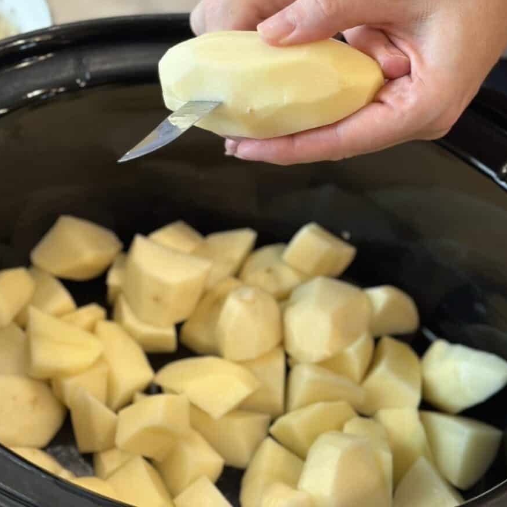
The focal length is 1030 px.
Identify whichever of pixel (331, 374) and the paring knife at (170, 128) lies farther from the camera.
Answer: Pixel (331, 374)
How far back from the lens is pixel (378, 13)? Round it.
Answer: 50 centimeters
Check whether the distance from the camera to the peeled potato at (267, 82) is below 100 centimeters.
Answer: Yes
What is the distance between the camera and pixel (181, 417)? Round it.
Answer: 60 centimeters
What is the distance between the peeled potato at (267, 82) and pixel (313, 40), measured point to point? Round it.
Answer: 3 centimeters
